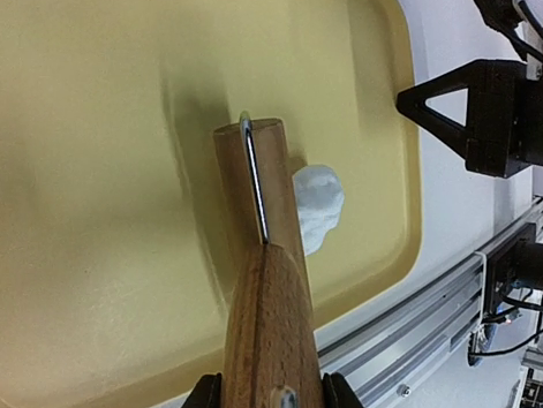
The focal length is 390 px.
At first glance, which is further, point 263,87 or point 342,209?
point 342,209

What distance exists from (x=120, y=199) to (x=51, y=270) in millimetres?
43

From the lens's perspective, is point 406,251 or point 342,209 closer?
point 342,209

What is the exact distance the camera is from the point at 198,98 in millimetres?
181

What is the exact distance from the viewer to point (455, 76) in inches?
8.66

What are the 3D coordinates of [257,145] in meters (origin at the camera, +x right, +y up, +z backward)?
(-0.005, 0.022, -0.147)

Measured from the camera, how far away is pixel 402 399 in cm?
31.0

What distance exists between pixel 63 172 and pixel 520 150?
0.787ft

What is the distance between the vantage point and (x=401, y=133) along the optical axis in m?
0.285

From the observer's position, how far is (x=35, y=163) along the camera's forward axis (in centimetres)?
13.9

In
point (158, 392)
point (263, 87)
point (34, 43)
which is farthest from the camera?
point (263, 87)

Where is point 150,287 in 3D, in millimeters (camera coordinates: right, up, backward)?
(-57, -39, -175)

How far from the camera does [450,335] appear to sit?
14.20 inches

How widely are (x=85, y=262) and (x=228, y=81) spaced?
0.362 ft

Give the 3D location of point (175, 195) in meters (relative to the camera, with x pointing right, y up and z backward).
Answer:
(-0.045, 0.004, -0.179)

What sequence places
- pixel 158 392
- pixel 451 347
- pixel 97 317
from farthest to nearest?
pixel 451 347, pixel 158 392, pixel 97 317

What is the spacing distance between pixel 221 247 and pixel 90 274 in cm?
6.8

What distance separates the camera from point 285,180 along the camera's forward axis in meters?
0.157

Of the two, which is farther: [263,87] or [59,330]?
[263,87]

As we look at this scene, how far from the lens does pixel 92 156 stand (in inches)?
6.05

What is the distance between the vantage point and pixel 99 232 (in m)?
0.159

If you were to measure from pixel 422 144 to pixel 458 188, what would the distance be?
84mm

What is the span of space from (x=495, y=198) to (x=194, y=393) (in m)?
0.460
